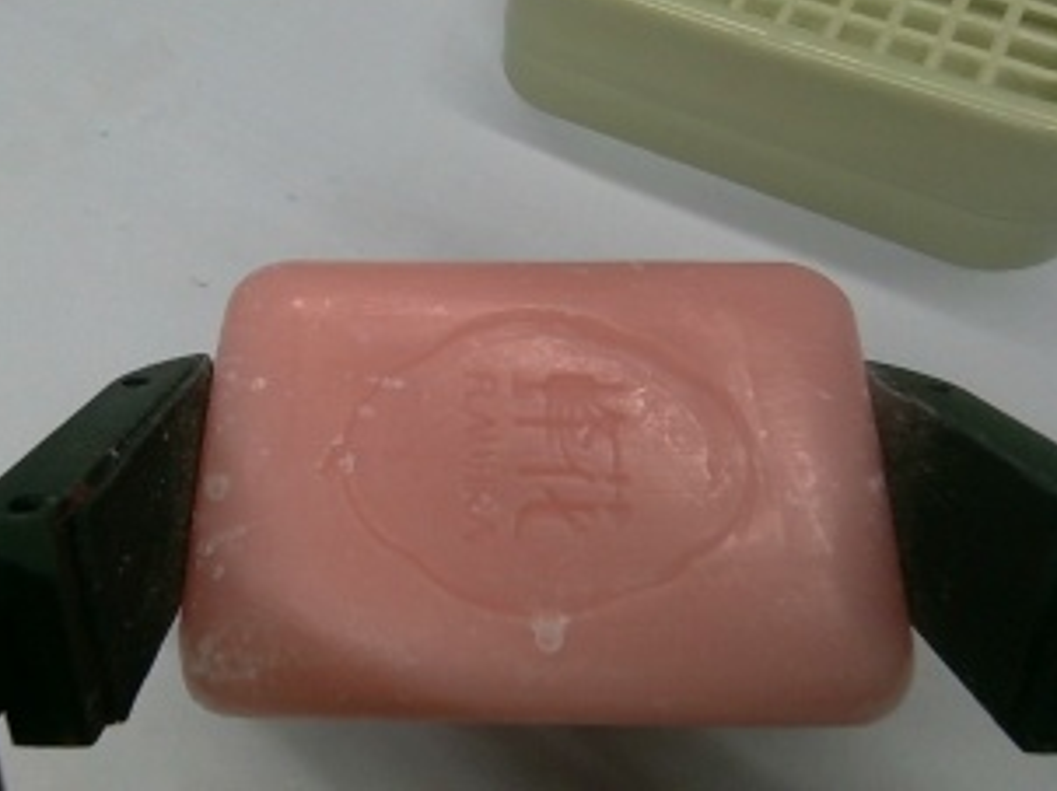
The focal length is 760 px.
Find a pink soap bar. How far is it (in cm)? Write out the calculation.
Position in the image: (540, 516)
Edges: (201, 493), (883, 493)
Span in the image = 883 − 201 = 682 px
True span ≈ 7.3 cm
Depth = focal length × true span / span in the image = 760 × 7.3 / 682 = 8.1 cm
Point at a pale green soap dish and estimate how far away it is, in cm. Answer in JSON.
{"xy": [939, 92], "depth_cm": 12.1}
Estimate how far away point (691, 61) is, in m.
0.139
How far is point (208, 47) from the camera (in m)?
0.188
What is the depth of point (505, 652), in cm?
7.4
